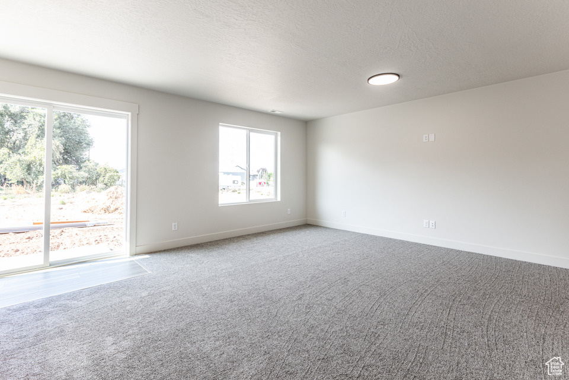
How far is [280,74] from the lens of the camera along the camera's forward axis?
3.41 meters

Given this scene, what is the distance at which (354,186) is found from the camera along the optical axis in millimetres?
5488

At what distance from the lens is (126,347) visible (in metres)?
1.77

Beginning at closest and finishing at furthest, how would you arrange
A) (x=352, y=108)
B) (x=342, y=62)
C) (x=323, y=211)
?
(x=342, y=62), (x=352, y=108), (x=323, y=211)

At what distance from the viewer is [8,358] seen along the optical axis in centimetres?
167

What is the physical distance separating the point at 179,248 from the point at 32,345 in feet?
8.08

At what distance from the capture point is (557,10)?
2092 millimetres

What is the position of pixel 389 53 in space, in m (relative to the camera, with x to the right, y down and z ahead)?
(1.13, -1.47, 2.82)

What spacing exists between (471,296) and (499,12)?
2.50 m

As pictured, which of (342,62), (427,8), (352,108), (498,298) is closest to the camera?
(427,8)

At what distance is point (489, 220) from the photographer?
3869 millimetres

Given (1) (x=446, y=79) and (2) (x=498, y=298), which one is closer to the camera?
(2) (x=498, y=298)

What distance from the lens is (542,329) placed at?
6.48ft

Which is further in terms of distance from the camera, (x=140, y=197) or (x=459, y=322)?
(x=140, y=197)

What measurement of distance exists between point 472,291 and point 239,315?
2.32 metres

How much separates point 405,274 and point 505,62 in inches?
107

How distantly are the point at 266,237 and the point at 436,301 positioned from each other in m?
3.16

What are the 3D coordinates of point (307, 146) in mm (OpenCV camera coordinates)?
(575, -1070, 6434)

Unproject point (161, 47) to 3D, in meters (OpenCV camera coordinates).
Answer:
(-1.26, -1.46, 2.69)

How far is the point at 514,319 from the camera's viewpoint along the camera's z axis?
83.3 inches

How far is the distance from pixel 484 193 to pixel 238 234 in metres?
4.18

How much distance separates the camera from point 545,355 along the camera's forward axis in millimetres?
1682

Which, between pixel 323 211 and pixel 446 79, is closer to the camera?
pixel 446 79
